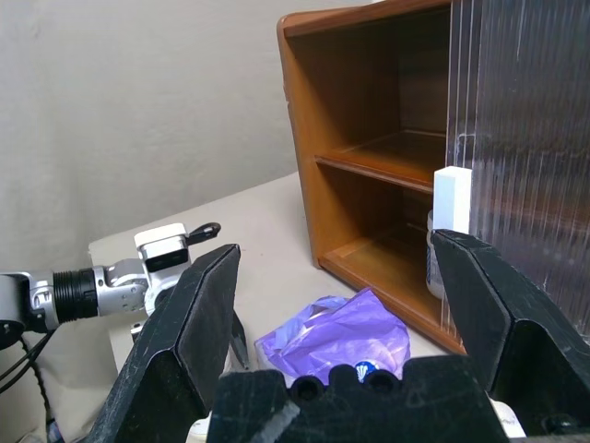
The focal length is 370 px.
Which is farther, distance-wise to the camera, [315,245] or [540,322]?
[315,245]

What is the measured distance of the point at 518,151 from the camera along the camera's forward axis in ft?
0.82

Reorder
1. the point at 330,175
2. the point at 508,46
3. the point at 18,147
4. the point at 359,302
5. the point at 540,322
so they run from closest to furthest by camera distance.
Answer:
1. the point at 540,322
2. the point at 508,46
3. the point at 359,302
4. the point at 330,175
5. the point at 18,147

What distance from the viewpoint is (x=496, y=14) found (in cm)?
23.0

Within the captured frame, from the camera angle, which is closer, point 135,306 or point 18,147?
point 135,306

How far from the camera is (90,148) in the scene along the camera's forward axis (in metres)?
0.84

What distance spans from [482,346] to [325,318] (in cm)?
24.1

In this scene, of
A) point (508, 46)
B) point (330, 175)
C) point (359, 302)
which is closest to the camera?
point (508, 46)

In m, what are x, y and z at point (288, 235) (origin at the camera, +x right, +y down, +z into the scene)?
(-0.003, 0.022, 0.641)

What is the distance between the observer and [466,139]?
27.2cm

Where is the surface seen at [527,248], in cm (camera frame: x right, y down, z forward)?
(18.0, 1.9, 27.0)

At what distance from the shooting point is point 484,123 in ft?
0.85

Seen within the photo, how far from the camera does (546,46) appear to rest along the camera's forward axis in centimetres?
21.8

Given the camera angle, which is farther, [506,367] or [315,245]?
[315,245]

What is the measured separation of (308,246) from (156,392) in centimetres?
53.6

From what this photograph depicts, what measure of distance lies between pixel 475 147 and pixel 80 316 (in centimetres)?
42.2

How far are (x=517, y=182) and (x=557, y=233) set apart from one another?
0.04 meters

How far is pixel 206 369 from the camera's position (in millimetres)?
77

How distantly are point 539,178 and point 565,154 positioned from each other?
0.02 meters

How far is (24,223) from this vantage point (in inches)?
31.85

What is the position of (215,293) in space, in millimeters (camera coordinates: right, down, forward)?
(-18, 17, 88)

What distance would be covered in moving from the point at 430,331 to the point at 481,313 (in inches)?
12.62

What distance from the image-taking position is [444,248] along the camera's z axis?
0.326 ft
